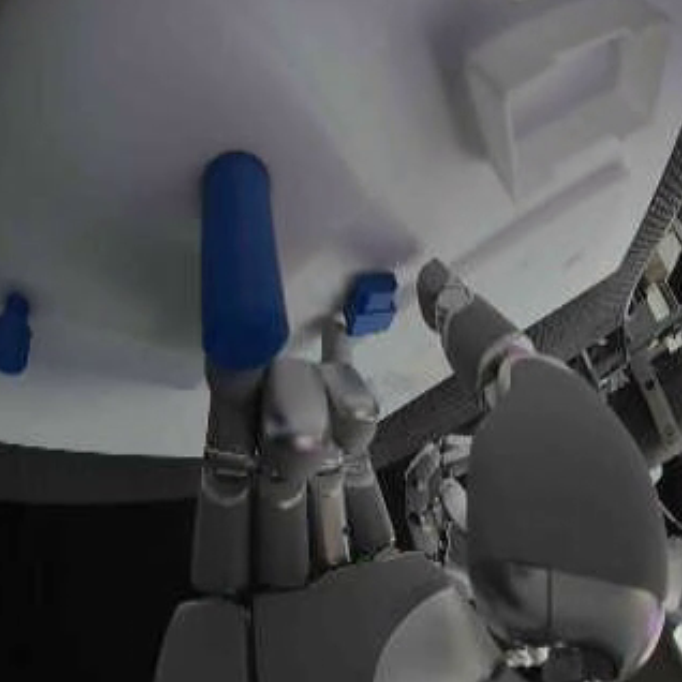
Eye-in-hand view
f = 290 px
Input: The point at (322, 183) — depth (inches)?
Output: 3.2 in
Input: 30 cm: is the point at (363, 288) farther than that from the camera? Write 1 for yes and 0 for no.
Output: 0
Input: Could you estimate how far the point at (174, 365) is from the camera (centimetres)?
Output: 12.0 cm
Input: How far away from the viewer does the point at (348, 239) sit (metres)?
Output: 0.109 m
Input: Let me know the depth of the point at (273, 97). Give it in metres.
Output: 0.057 m
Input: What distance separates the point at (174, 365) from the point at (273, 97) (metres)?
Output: 0.099 m
